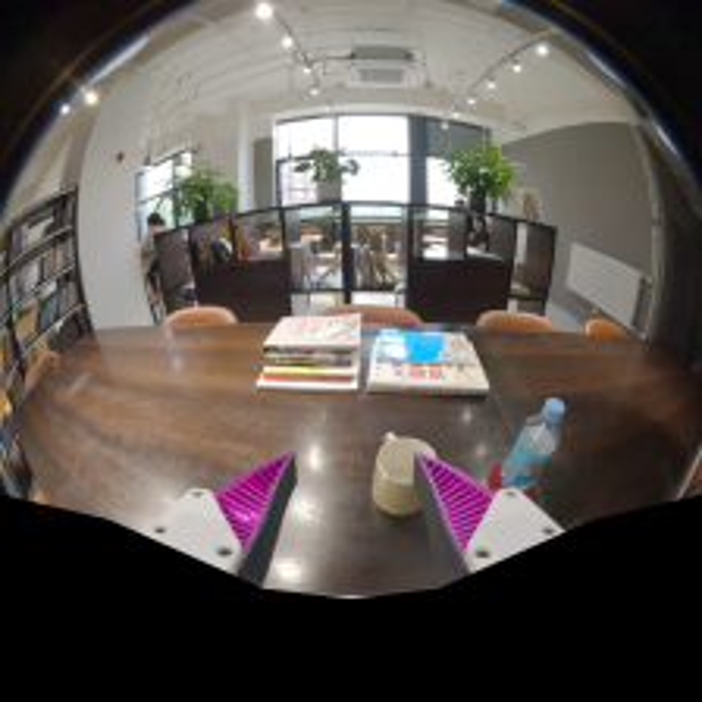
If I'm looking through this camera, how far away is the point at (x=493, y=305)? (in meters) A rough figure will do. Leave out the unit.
1.7
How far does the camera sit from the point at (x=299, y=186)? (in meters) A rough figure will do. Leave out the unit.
5.1
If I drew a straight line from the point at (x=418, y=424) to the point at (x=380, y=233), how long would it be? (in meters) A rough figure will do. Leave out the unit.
5.3
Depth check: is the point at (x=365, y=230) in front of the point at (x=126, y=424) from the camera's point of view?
No
